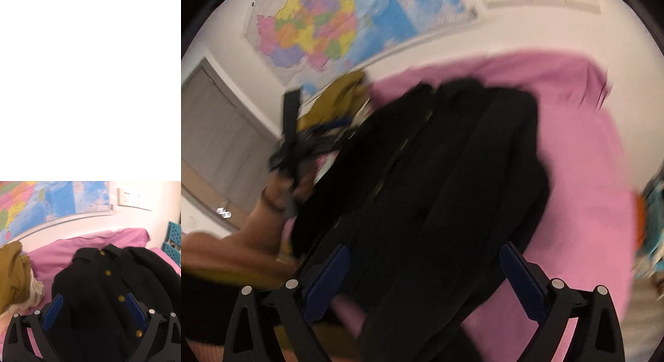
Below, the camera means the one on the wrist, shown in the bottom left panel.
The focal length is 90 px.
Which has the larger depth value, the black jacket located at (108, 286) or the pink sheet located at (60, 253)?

The pink sheet is further.

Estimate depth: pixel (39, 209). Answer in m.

Pixel (39, 209) sits about 0.190 m away.

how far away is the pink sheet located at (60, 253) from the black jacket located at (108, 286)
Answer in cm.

~21.8 cm

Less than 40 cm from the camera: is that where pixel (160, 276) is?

Yep

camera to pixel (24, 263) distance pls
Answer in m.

0.182 m, roughly.

